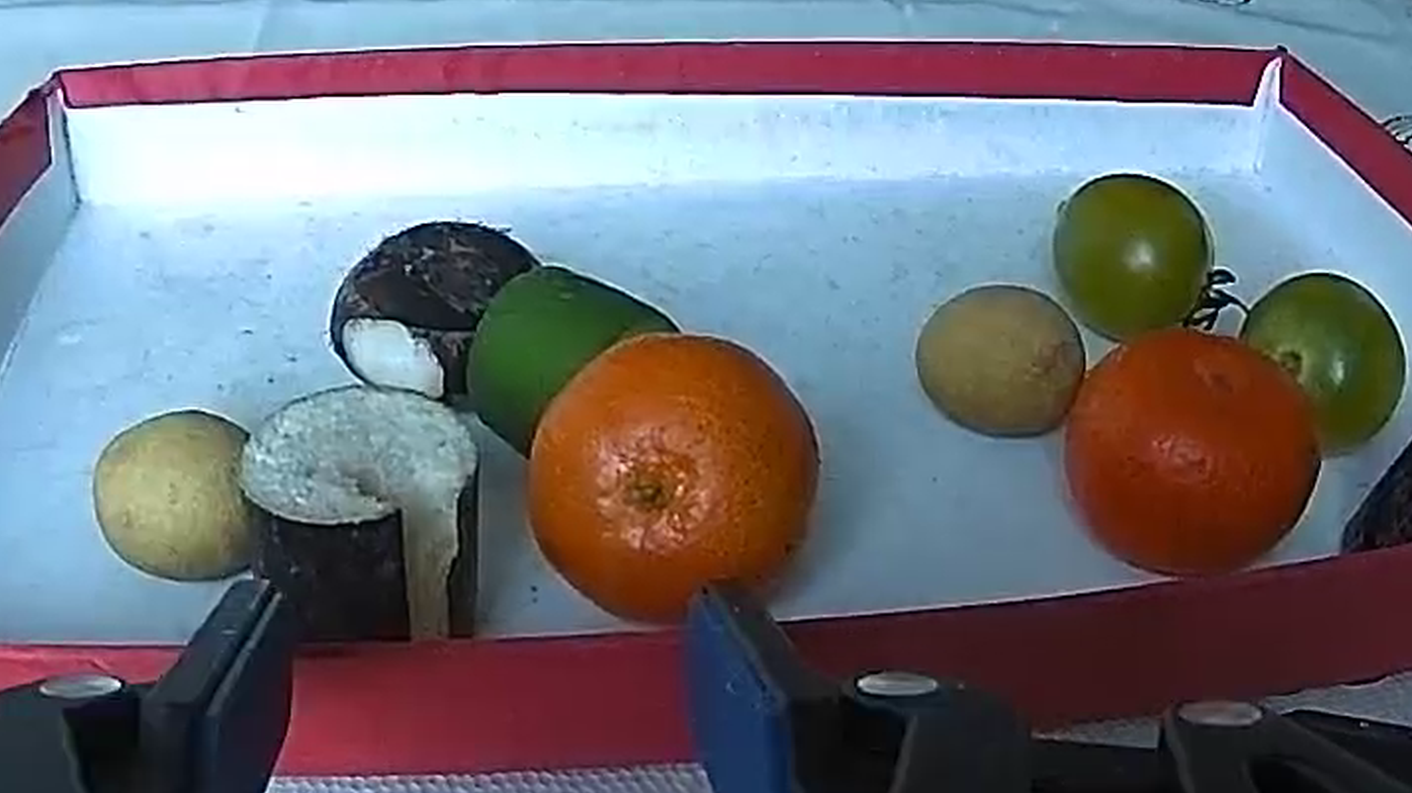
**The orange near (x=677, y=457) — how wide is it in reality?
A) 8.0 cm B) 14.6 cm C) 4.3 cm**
C) 4.3 cm

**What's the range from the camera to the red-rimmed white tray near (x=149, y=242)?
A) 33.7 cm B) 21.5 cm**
A) 33.7 cm

